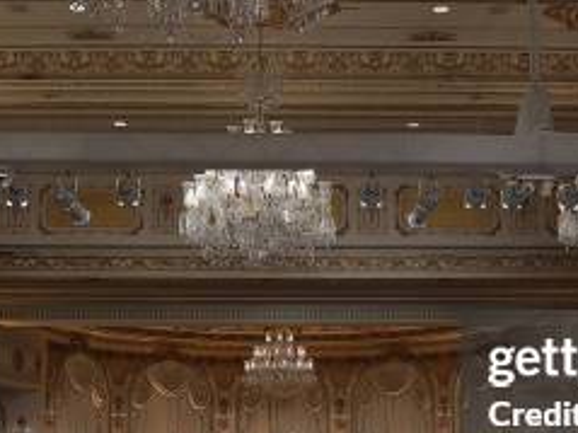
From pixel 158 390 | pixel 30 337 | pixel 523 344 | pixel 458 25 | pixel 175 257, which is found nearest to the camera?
pixel 523 344

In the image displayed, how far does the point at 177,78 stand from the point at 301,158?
4.58m

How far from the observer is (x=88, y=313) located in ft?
52.3

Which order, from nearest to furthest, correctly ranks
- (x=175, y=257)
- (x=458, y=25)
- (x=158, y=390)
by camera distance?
(x=458, y=25) → (x=175, y=257) → (x=158, y=390)

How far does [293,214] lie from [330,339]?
11.9m

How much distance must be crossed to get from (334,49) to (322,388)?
13799 millimetres

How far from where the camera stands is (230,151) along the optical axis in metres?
6.58

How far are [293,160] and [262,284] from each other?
8.17m

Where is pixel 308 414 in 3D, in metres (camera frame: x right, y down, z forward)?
(0.43, 4.34, 23.09)

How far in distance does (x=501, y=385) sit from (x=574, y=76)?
6131 millimetres

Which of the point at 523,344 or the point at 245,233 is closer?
the point at 523,344

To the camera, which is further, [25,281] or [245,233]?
[25,281]

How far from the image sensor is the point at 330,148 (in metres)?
6.71

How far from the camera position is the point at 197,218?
37.2 ft

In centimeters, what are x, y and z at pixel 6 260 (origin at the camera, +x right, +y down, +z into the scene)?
(-377, 58, 1423)

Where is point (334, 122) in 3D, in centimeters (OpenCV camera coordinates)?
(54, -110, 1230)

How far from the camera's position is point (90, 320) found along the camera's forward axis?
15.9 m

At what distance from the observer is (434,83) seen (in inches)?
436

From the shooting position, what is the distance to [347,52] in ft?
34.3

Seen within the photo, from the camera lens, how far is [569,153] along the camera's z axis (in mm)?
6706

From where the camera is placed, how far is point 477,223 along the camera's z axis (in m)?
14.2

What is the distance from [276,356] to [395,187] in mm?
5251

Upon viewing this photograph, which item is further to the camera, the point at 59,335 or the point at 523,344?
the point at 59,335
